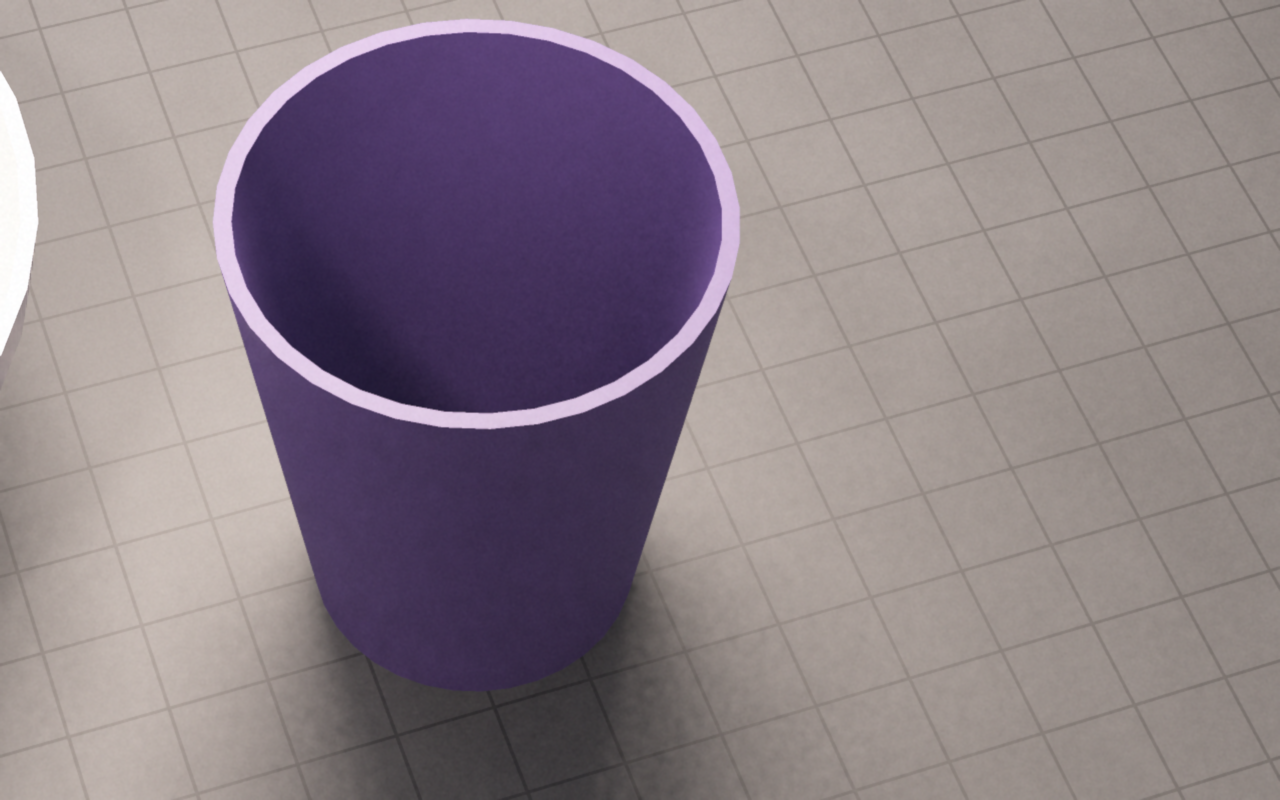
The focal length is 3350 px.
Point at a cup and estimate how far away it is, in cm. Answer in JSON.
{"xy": [475, 294], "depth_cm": 63.4}
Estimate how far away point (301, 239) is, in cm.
59.8
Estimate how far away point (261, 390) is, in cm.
57.2
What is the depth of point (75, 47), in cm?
71.8
